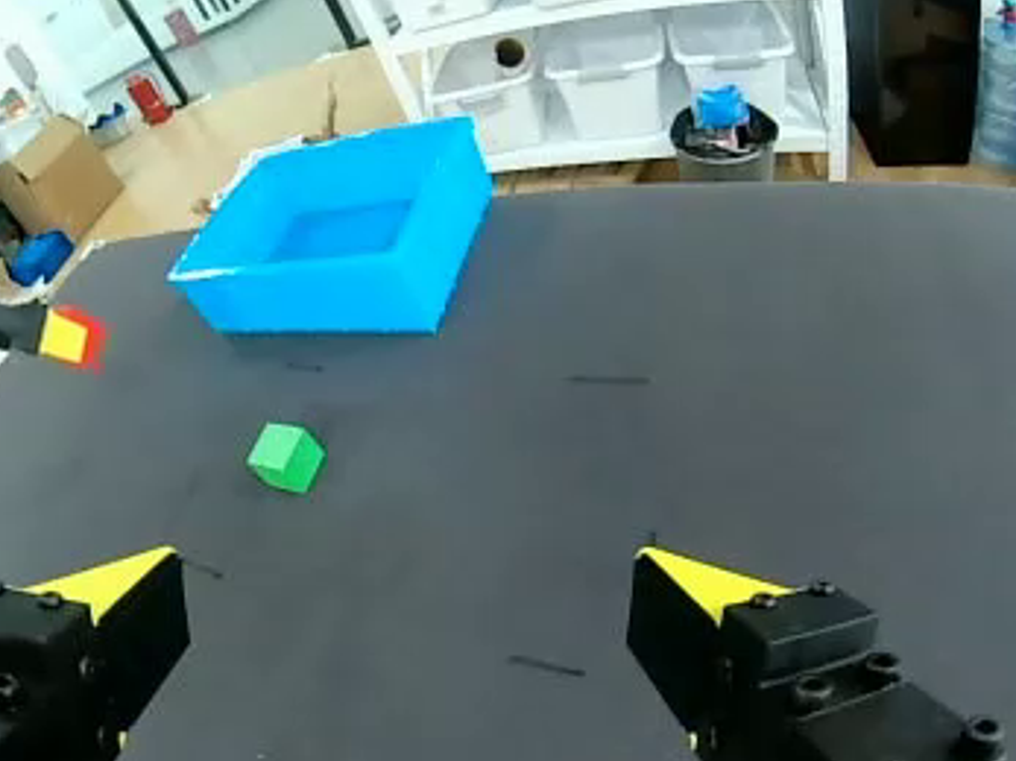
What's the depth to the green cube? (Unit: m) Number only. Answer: 0.351
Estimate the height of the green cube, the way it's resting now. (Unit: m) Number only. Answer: 0.027
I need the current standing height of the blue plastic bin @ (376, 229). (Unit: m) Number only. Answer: 0.072
